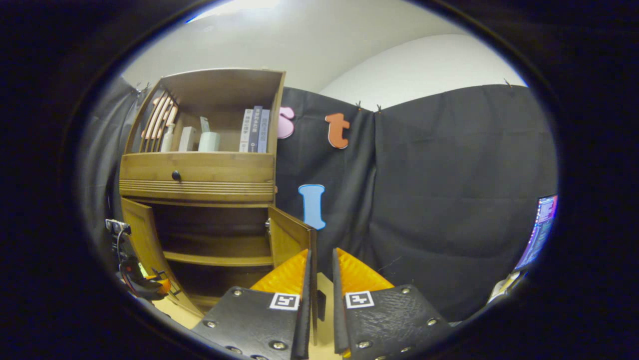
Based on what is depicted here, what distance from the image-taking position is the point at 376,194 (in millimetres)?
1007

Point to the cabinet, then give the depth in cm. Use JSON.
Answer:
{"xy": [209, 210], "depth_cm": 65.3}

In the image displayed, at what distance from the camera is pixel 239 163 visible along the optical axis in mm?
403

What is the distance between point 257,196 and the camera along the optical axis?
41.6cm

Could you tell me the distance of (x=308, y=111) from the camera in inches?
41.11

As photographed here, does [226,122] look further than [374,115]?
No

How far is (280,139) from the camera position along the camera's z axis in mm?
914

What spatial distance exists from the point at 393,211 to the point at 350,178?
36.0cm

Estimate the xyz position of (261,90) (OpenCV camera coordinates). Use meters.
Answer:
(-0.292, -0.525, 0.642)

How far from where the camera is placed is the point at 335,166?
40.13 inches

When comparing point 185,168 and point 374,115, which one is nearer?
point 185,168

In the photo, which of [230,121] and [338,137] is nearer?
[230,121]

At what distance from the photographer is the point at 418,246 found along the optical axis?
68.0 centimetres

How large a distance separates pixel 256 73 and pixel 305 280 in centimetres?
80.7

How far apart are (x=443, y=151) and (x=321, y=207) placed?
78.8 centimetres

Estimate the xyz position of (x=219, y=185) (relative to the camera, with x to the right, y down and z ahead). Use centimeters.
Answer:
(-27.0, 0.5, 37.0)

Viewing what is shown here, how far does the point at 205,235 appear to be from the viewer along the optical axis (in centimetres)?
60.0

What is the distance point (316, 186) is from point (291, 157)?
0.24m
